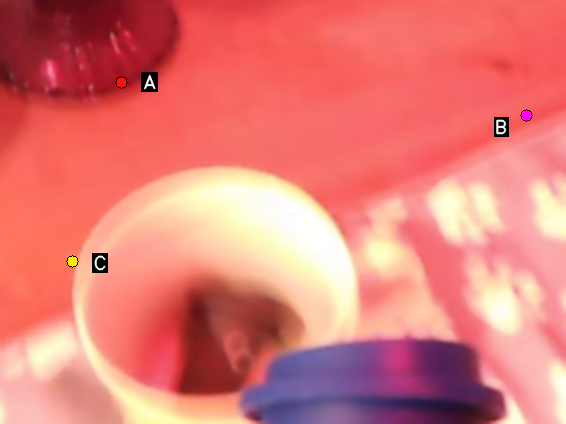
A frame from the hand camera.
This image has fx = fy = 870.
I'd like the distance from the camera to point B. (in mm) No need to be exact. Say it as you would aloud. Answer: four hundred one millimetres
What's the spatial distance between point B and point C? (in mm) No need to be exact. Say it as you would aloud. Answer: two hundred eleven millimetres
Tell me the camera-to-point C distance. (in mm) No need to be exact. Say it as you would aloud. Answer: three hundred fifty-seven millimetres
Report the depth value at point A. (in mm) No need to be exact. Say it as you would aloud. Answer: four hundred thirteen millimetres
